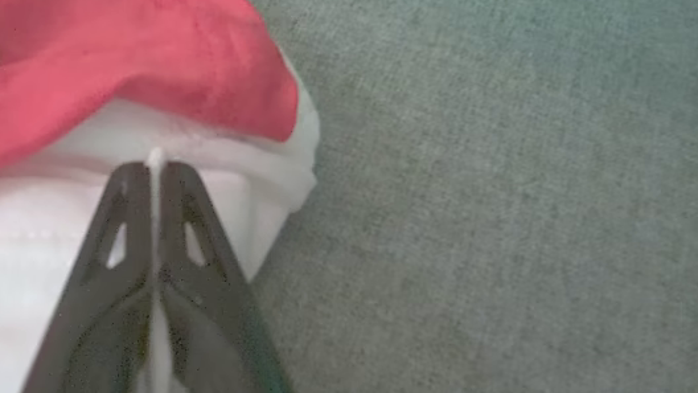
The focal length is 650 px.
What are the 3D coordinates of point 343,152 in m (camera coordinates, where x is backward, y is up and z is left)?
(-0.152, 0.010, 0.001)

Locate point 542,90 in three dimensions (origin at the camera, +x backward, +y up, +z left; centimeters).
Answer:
(-16.9, 2.5, -4.4)

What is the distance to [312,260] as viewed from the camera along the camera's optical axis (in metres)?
0.139

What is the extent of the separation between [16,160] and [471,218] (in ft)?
0.311

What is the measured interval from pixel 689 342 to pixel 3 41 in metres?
0.143

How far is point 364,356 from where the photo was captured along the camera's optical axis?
132 mm

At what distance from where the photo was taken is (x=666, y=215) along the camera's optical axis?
0.520 feet

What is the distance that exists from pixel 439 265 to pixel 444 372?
0.021 m

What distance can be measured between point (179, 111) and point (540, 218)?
0.270 ft

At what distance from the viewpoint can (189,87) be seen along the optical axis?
107 millimetres

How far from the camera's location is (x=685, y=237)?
157 mm

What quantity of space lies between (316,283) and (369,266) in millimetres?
12

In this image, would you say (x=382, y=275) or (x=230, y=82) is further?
(x=382, y=275)

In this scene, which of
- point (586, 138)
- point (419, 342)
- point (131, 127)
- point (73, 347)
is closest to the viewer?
point (73, 347)

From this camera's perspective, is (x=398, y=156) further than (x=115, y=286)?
Yes

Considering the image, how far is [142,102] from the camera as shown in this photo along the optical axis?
10.5 cm

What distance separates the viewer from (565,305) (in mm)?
145

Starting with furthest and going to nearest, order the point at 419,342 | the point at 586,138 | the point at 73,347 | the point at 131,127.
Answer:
the point at 586,138 > the point at 419,342 > the point at 131,127 > the point at 73,347

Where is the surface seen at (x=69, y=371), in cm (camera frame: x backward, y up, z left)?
(-6.4, -1.9, 2.9)

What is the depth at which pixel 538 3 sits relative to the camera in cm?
18.2

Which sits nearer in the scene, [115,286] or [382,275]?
[115,286]

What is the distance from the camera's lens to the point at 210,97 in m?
0.108

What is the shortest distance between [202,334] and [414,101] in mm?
101
